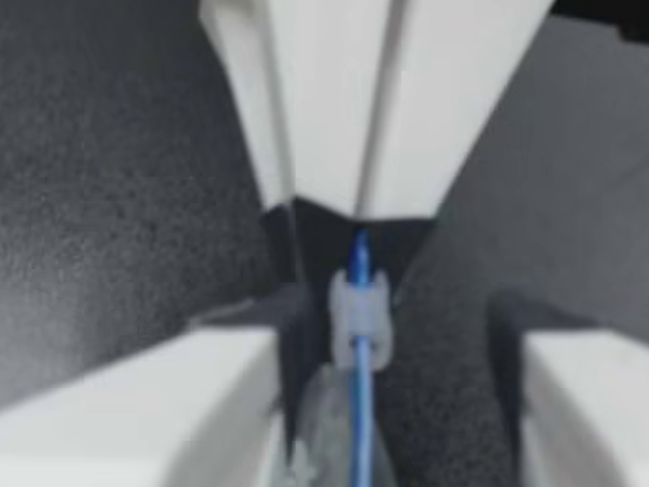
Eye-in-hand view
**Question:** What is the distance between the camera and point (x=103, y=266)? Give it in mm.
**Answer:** 343

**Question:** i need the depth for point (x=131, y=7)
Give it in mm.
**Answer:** 395

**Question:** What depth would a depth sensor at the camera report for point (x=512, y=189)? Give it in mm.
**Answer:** 386

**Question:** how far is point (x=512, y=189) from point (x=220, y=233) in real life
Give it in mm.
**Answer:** 110

